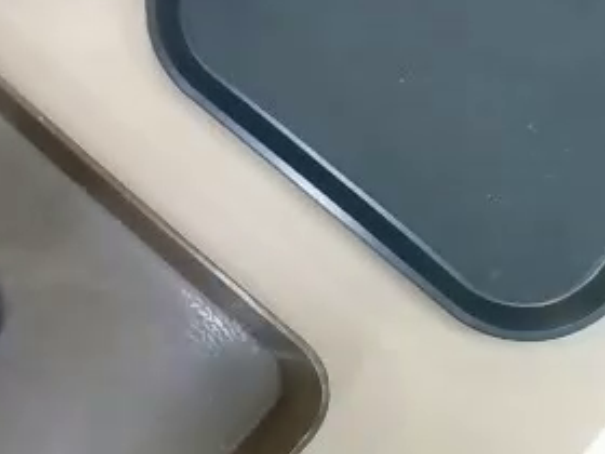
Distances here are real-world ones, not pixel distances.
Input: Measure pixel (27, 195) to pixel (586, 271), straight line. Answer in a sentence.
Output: The straight-line distance between pixel (27, 195) and pixel (586, 271) is 26.6 cm.
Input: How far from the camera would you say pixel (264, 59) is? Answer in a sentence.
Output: In this image, the depth of pixel (264, 59) is roughly 35.1 cm.
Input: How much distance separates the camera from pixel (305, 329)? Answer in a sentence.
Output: By my estimate, pixel (305, 329) is 35.7 cm from the camera.
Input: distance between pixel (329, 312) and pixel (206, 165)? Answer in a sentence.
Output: The Euclidean distance from pixel (329, 312) to pixel (206, 165) measures 8.8 cm.
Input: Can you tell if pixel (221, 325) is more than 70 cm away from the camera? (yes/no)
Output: No.
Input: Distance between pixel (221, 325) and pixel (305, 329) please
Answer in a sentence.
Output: In the real scene, pixel (221, 325) and pixel (305, 329) are separated by 3.9 cm, point to point.
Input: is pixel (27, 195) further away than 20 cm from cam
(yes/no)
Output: Yes.
